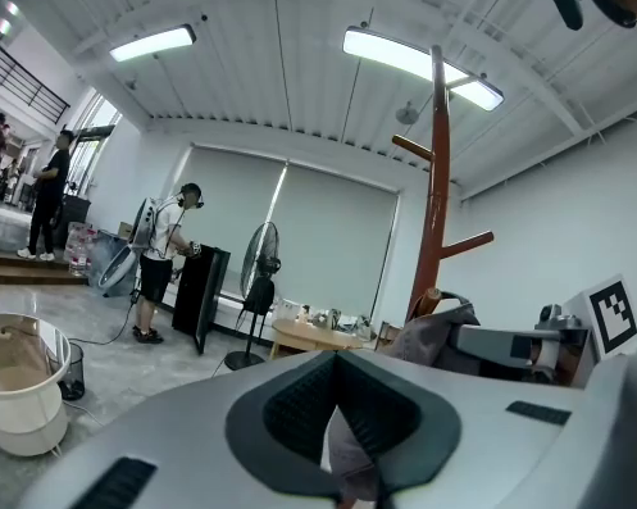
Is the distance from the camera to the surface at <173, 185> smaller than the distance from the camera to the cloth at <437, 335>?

Nope.

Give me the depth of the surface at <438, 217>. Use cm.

About 26.0 centimetres.

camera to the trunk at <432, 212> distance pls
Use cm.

About 26.4 centimetres.

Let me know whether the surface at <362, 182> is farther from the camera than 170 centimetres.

Yep.

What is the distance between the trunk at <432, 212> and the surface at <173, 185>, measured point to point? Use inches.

About 142.0 inches.

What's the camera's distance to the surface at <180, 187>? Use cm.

About 266.9 centimetres.

